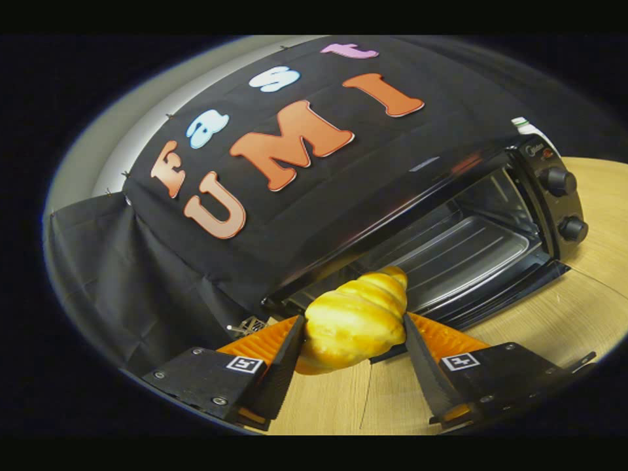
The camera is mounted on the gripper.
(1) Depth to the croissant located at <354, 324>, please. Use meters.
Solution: Maybe 0.119 m.
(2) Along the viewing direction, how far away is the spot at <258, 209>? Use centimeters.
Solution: About 90.6 cm from the camera.
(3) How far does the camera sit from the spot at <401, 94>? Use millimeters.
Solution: The spot at <401, 94> sits about 598 mm away.
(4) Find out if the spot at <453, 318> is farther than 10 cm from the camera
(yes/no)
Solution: Yes
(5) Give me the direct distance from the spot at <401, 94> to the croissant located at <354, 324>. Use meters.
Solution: Looks like 0.890 m.
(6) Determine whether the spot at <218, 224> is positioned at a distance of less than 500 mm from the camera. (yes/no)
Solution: No
